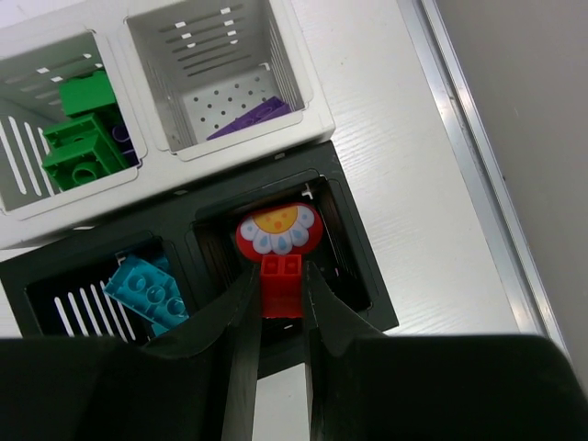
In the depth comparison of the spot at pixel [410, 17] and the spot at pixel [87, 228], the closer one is the spot at pixel [87, 228].
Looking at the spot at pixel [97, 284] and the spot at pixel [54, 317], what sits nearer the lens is the spot at pixel [54, 317].
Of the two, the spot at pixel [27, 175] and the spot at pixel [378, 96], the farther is the spot at pixel [378, 96].
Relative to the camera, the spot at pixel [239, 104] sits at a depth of 29.1 cm.
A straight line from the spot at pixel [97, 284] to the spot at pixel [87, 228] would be 6.5 cm long.
